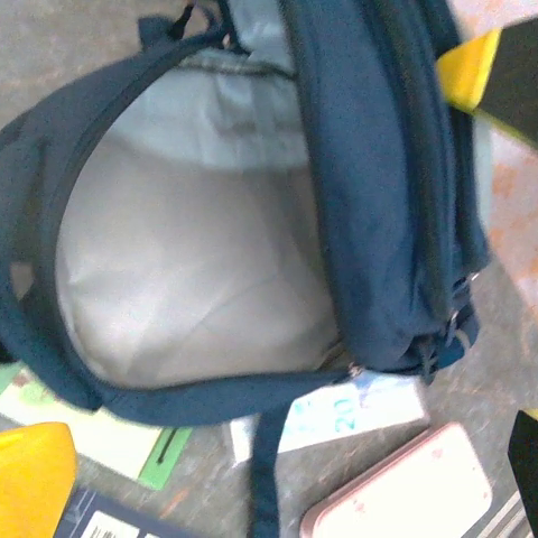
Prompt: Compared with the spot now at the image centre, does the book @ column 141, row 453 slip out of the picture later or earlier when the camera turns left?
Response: Later

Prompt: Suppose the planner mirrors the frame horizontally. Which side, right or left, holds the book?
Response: Right

